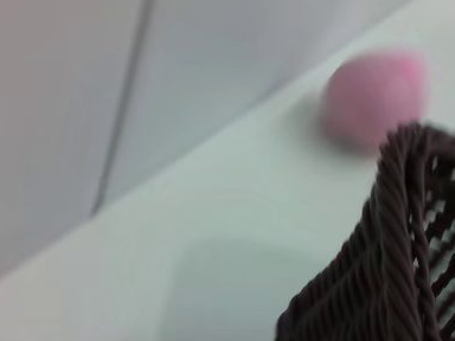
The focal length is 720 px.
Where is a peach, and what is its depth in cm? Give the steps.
Location: (376, 94)
Opposite edges: (320, 103), (424, 103)
Apparent size = 424 - 320 = 104 px
Real size ~ 6.6 cm
Distance from the camera = focal length * real size / apparent size = 720 * 6.6 / 104 = 45.7 cm
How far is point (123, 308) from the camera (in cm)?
35.0
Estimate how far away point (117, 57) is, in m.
0.301
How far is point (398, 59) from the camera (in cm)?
45.7
